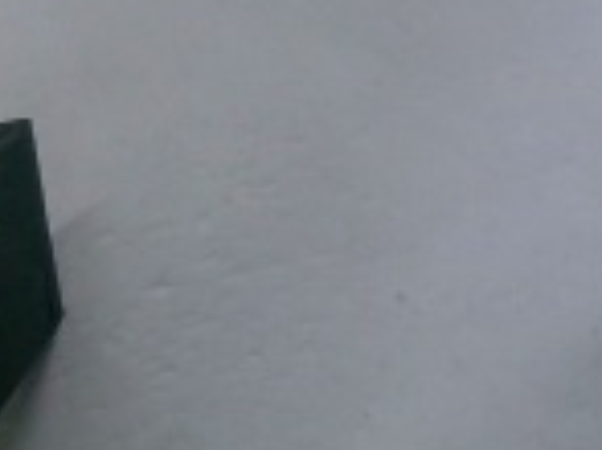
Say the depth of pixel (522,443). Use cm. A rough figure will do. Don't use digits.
Nine centimetres
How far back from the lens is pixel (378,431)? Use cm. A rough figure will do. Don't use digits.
Nine centimetres
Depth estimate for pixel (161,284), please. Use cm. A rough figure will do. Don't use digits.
Ten centimetres
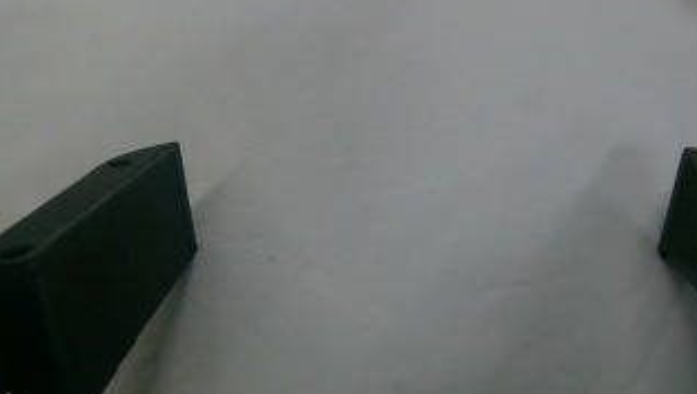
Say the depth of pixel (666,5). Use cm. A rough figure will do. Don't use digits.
Twelve centimetres
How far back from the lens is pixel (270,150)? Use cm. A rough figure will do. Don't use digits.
Eleven centimetres
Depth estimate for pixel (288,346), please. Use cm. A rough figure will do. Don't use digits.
Nine centimetres
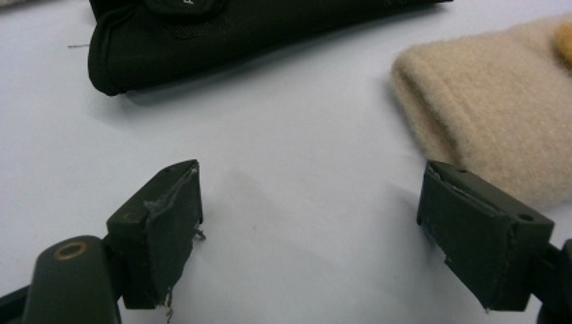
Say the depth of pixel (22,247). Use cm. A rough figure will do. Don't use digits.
Ten centimetres
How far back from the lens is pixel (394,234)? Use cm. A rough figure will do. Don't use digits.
Ten centimetres
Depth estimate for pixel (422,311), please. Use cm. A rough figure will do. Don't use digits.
Nine centimetres
